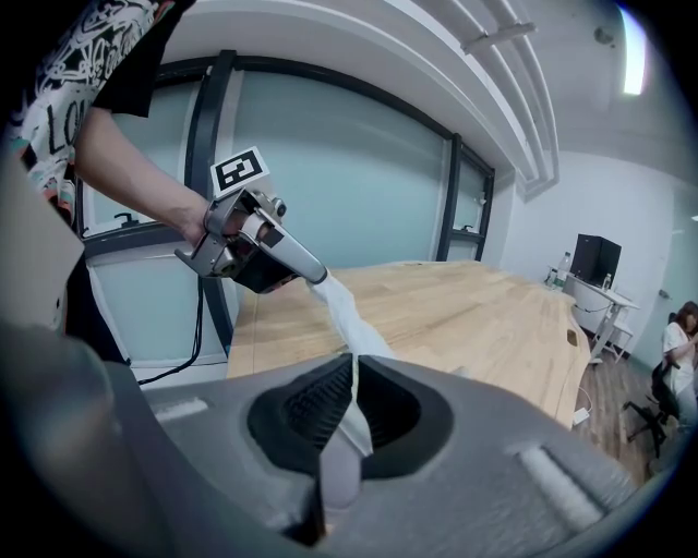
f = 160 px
Q: The spot at x=223, y=273 — depth?
A: 172 millimetres
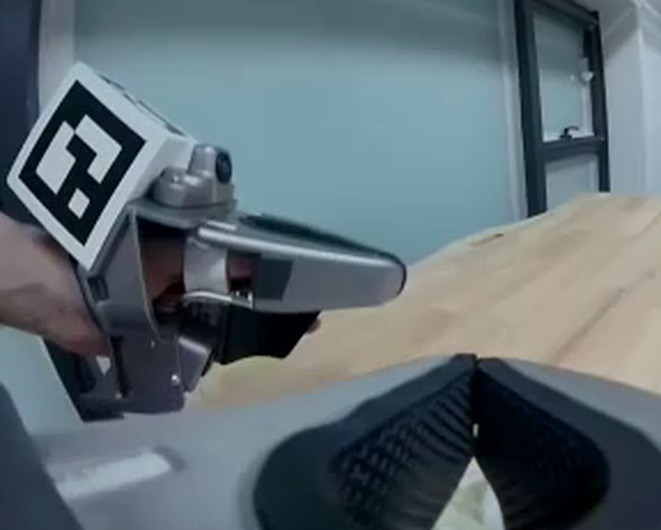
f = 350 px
Q: The spot at x=262, y=365 — depth?
A: 498 millimetres
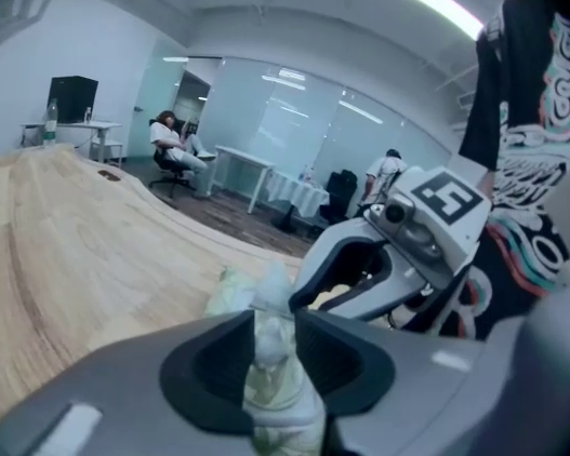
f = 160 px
Q: The spot at x=213, y=106 — depth?
A: 2409 millimetres
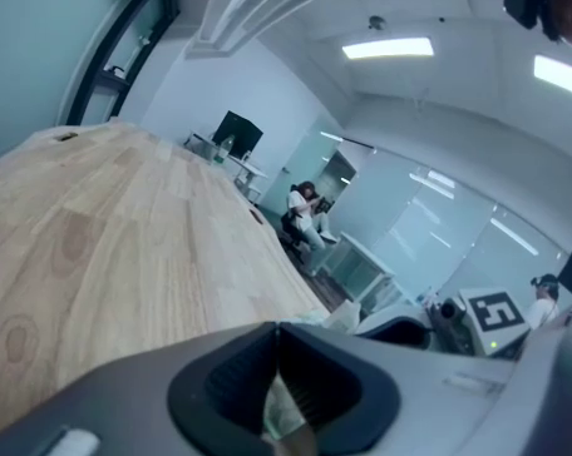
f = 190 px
Q: The spot at x=311, y=137 — depth?
A: 3655 millimetres
